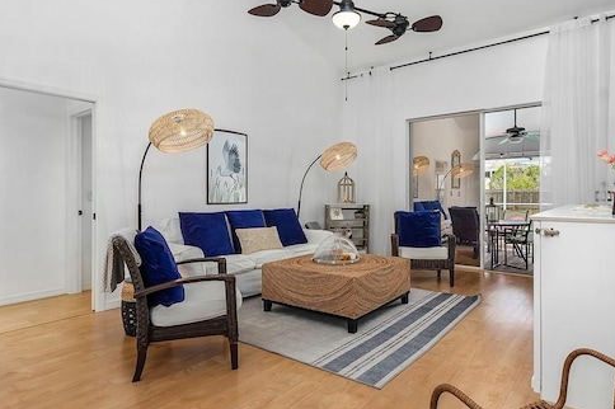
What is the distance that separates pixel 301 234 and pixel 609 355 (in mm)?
3974

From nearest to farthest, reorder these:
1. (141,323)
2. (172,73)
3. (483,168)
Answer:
(141,323) < (172,73) < (483,168)

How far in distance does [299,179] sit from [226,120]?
151 cm

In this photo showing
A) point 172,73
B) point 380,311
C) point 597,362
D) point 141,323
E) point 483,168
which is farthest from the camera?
point 483,168

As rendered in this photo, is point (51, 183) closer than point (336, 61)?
Yes

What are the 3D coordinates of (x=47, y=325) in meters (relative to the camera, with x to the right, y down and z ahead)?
(-2.22, 1.04, 3.61)

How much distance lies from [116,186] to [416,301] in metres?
3.22

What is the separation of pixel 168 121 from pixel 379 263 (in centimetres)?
233

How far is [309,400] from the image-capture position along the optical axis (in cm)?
214

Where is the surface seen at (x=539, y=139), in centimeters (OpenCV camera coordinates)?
(292, -82, 464)

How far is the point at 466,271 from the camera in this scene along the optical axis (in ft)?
17.6

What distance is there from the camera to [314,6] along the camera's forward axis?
3.34m

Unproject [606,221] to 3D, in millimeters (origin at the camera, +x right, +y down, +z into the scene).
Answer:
(1248, 72, 1519)

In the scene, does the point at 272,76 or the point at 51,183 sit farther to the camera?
the point at 272,76

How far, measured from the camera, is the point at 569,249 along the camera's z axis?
1626mm

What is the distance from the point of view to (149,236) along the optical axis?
2.59m

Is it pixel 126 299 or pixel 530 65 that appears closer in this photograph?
pixel 126 299

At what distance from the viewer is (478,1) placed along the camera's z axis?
4.41m

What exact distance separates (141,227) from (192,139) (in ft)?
3.62

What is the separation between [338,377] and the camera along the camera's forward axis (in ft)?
7.82

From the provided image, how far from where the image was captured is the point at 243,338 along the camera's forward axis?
3.09m

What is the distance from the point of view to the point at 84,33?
12.5ft

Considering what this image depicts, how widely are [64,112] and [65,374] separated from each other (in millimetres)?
3248
